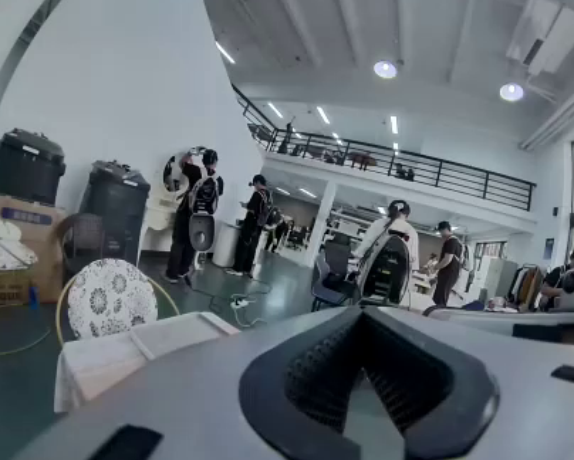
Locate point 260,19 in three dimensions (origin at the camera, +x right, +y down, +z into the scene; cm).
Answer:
(-110.7, -534.8, 425.3)

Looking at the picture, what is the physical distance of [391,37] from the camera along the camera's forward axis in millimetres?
3483

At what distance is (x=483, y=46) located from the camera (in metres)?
2.192

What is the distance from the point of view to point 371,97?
4.996m

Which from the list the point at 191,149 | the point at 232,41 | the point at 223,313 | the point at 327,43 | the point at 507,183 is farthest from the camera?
the point at 232,41

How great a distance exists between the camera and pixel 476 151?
4066 millimetres

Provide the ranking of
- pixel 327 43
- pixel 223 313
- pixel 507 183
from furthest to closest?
pixel 327 43
pixel 507 183
pixel 223 313

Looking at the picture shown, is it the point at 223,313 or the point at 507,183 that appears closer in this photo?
the point at 223,313

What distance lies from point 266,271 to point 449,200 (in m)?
4.279

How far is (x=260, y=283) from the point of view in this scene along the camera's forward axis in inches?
137.31

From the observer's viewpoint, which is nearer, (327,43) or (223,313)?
(223,313)

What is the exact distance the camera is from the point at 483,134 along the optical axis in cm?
386.1

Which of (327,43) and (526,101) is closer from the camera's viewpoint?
(526,101)

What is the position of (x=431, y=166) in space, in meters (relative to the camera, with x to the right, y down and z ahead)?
(3.575, -1.590, 4.419)

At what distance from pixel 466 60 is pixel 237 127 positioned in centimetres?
517.8

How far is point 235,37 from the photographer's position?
17.222 ft

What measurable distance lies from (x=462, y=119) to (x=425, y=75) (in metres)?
1.574

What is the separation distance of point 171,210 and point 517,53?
5960mm

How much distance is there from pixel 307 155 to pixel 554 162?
258.85 inches

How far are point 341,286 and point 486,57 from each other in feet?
18.374

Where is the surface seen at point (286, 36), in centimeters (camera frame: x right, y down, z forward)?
(-38.5, -517.6, 462.0)

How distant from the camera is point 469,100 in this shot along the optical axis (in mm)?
3600

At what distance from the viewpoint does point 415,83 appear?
425.6 cm
